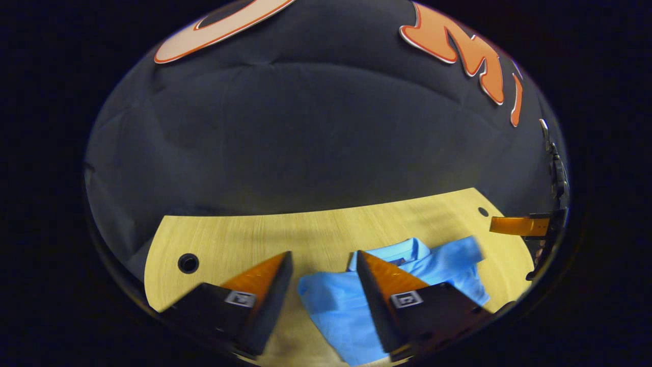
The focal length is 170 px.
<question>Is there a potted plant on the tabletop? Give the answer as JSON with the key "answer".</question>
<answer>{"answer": "no"}</answer>
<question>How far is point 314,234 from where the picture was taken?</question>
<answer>31 centimeters.</answer>
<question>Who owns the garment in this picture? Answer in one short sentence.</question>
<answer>The photo can't show who owns it.</answer>
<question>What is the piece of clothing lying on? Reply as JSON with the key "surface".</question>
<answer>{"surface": "a light wooden table"}</answer>
